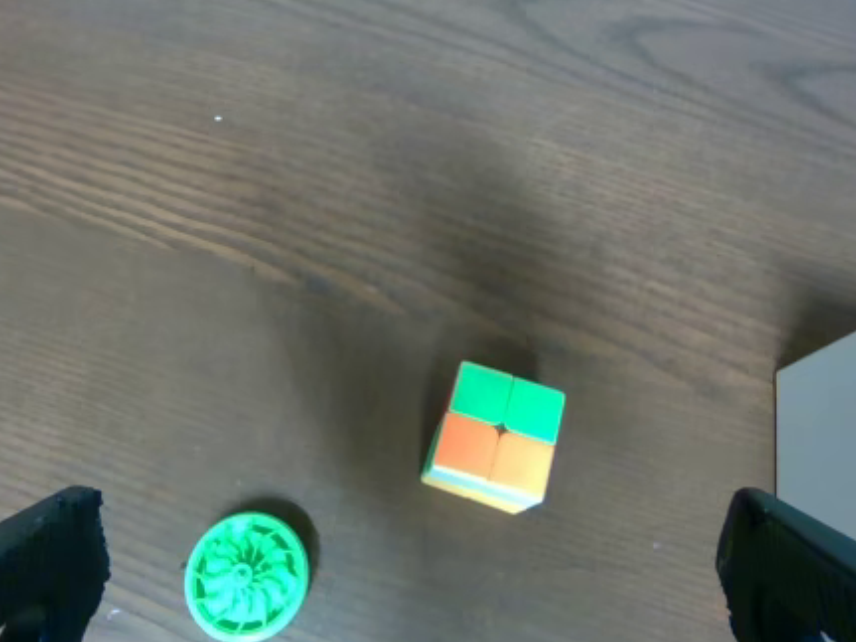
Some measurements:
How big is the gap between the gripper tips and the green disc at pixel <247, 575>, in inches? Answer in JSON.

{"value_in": 8}

